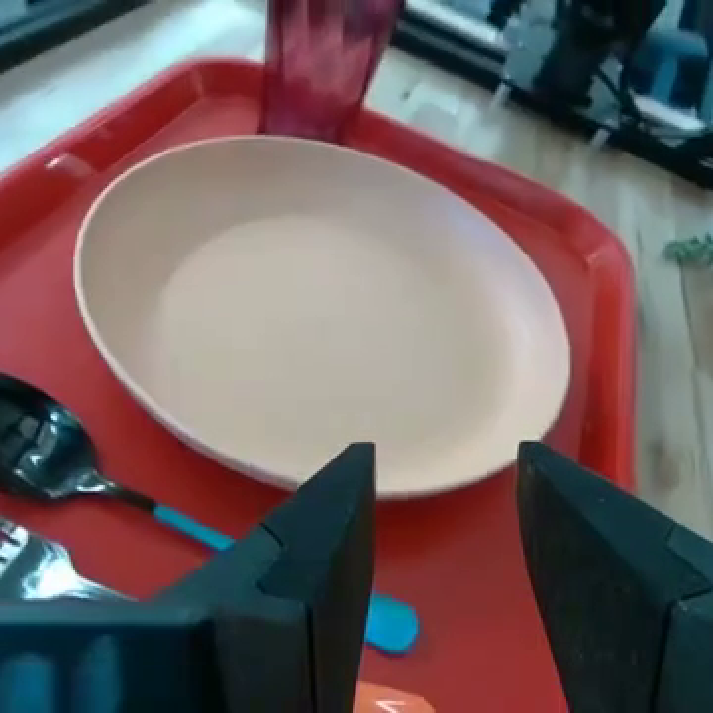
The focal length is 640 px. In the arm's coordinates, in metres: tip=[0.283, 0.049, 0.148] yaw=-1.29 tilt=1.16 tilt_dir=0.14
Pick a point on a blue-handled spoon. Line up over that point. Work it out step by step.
Blue-handled spoon: pixel (16, 438)
Going straight down, the gripper lands: below the image
Offset right in the image ~ -0.116 m
Offset up in the image ~ 0.084 m
Image right, in the arm's axes = (cos(yaw), sin(yaw)) = (cos(-1.29), sin(-1.29)) = (0.277, -0.961)
Image up, in the arm's axes = (-sin(yaw), cos(yaw)) = (0.961, 0.277)
Move = offset right * image right + offset up * image up = -0.116 * (0.277, -0.961) + 0.084 * (0.961, 0.277) = (0.049, 0.135) m
Goal = tip + move = (0.283, 0.049) + (0.049, 0.135) = (0.332, 0.184) m
Distance to move = sqrt(0.049**2 + 0.135**2) = 0.144 m
Lined up before the move (within 0.02 m)? 0.144 >= 0.02, so no
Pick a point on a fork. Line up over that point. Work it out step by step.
Fork: pixel (20, 567)
Going straight down, the gripper lands: below the image
Offset right in the image ~ -0.101 m
Offset up in the image ~ 0.043 m
Image right, in the arm's axes = (cos(yaw), sin(yaw)) = (cos(-1.29), sin(-1.29)) = (0.277, -0.961)
Image up, in the arm's axes = (-sin(yaw), cos(yaw)) = (0.961, 0.277)
Move = offset right * image right + offset up * image up = -0.101 * (0.277, -0.961) + 0.043 * (0.961, 0.277) = (0.013, 0.109) m
Goal = tip + move = (0.283, 0.049) + (0.013, 0.109) = (0.296, 0.158) m
Distance to move = sqrt(0.013**2 + 0.109**2) = 0.110 m
Lined up before the move (within 0.02 m)? 0.110 >= 0.02, so no
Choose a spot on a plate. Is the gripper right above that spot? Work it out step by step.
Plate: pixel (319, 309)
Going straight down, the gripper lands: below the image
Offset right in the image ~ -0.010 m
Offset up in the image ~ 0.205 m
Image right, in the arm's axes = (cos(yaw), sin(yaw)) = (cos(-1.29), sin(-1.29)) = (0.277, -0.961)
Image up, in the arm's axes = (-sin(yaw), cos(yaw)) = (0.961, 0.277)
Move = offset right * image right + offset up * image up = -0.010 * (0.277, -0.961) + 0.205 * (0.961, 0.277) = (0.194, 0.066) m
Goal = tip + move = (0.283, 0.049) + (0.194, 0.066) = (0.477, 0.115) m
Distance to move = sqrt(0.194**2 + 0.066**2) = 0.205 m
Lined up (within 0.02 m)? 0.205 >= 0.02, so no
